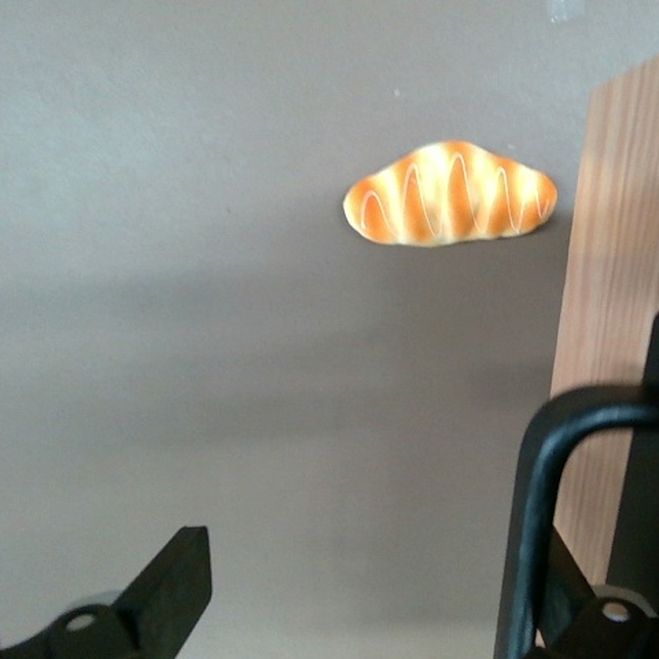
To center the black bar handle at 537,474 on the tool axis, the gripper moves 1.7 inches right and 1.1 inches up.
